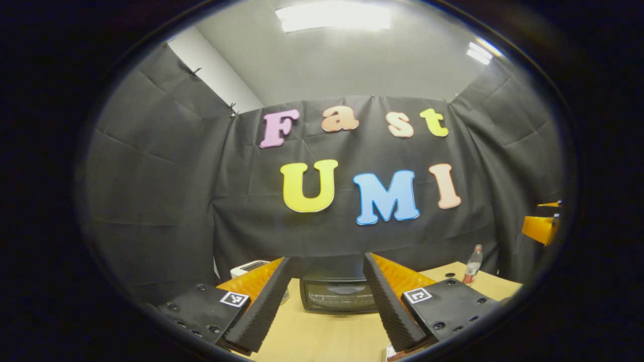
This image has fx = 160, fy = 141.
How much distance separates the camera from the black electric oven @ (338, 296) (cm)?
40.8 cm.
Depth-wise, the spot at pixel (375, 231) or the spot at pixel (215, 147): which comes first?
The spot at pixel (375, 231).
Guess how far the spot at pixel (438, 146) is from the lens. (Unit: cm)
90.9 cm.
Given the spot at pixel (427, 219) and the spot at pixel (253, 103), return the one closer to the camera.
The spot at pixel (427, 219).
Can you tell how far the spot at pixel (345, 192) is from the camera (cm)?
91.3 cm.
